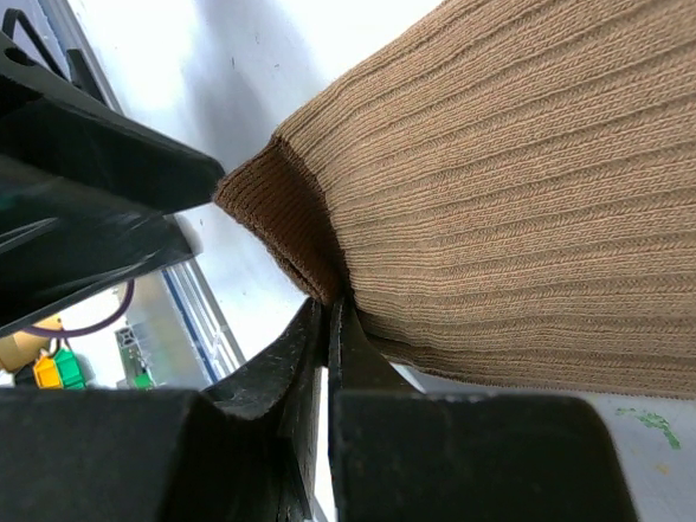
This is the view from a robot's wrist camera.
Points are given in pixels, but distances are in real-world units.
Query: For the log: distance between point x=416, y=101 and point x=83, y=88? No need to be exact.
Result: around 0.39 metres
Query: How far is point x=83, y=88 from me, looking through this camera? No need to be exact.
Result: around 0.39 metres
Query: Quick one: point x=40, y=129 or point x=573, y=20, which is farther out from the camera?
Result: point x=40, y=129
